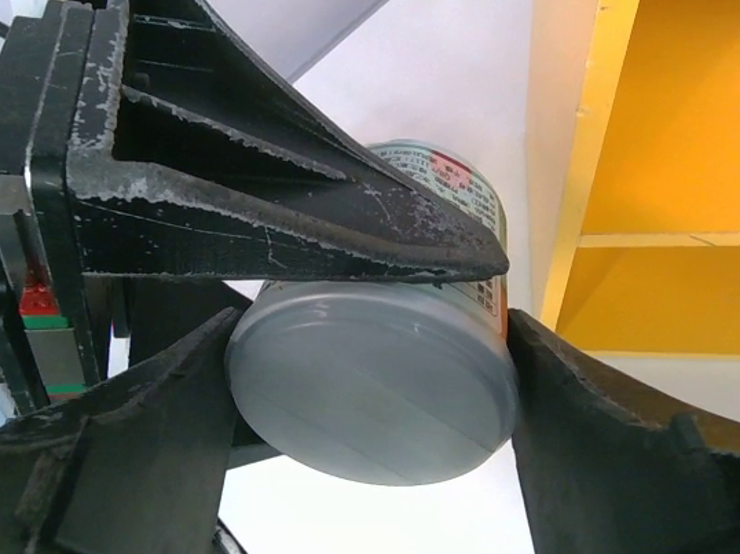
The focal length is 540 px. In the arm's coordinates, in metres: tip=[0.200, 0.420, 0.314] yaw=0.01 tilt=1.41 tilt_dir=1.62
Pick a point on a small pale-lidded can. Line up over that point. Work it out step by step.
Small pale-lidded can: pixel (373, 382)
Where the gripper would land: (373, 320)
Gap right in the picture: about 0.005 m
Gap up in the picture: about -0.026 m
Picture right, in the arm's axes = (cos(yaw), sin(yaw)) = (cos(0.01), sin(0.01)) = (1.000, 0.010)
Picture up, in the arm's axes = (-sin(yaw), cos(yaw)) = (-0.010, 1.000)
Move = gap right * picture right + gap up * picture up = 0.005 * (1.000, 0.010) + (-0.026) * (-0.010, 1.000) = (0.005, -0.026) m
New position = tip + move = (0.200, 0.420) + (0.005, -0.026) = (0.205, 0.394) m
Length of the move = sqrt(0.005^2 + (-0.026)^2) = 0.026 m
Lined up before the move (within 0.02 m)? 0.026 >= 0.02, so no
